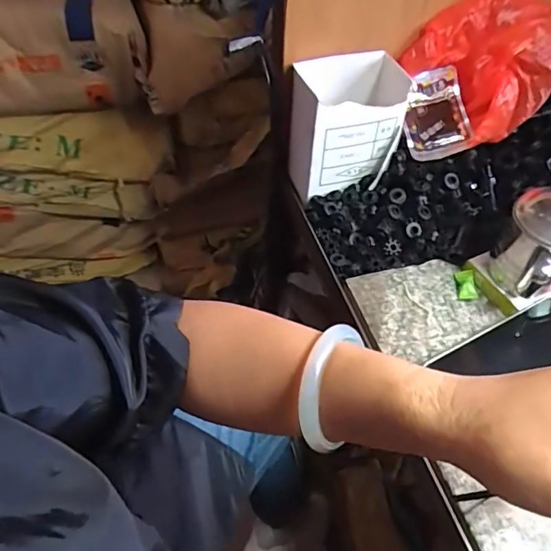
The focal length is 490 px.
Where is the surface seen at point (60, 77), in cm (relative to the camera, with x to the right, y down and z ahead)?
(-40.0, -36.9, 91.2)

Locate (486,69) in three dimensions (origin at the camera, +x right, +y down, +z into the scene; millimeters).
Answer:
(242, -237, 563)

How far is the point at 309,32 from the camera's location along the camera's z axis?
0.554m

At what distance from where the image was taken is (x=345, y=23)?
56.6 centimetres

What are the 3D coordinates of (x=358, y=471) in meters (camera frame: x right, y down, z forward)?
(0.177, 0.416, 1.036)

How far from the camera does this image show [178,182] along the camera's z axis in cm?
108.2

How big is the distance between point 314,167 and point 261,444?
326mm

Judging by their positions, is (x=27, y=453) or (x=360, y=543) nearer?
(x=27, y=453)

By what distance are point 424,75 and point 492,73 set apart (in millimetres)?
76

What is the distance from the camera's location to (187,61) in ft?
3.274

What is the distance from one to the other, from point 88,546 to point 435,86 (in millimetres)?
592

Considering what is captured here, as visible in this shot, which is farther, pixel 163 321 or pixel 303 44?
pixel 303 44

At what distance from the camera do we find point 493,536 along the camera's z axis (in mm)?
370

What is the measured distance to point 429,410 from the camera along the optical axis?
0.211 meters

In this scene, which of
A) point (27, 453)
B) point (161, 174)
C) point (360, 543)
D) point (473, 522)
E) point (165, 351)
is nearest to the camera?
point (27, 453)

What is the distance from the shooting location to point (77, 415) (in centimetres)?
26.3

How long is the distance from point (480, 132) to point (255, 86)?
57.4 cm

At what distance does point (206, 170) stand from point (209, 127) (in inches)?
4.04

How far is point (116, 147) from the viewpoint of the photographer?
1060mm

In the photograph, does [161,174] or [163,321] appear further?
[161,174]

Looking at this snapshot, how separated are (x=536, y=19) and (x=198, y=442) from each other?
0.597 metres

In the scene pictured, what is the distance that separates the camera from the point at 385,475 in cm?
100.8

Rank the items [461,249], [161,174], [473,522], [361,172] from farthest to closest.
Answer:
[161,174] > [361,172] > [461,249] > [473,522]
